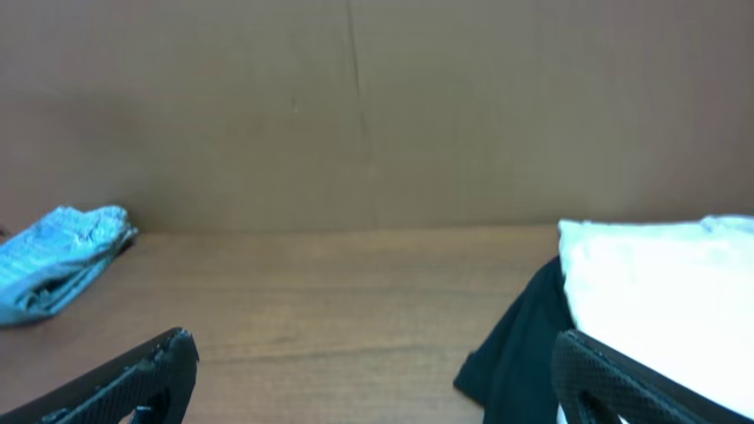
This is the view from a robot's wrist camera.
Counting only the direction the gripper points, the black garment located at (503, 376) is ahead of the jaw tips by 18.8 cm.
The arm's lateral step to align the jaws with the black garment is 12.0 cm to the right.
In the gripper's frame, the black garment's up/down displacement from the approach line is 21.7 cm down.
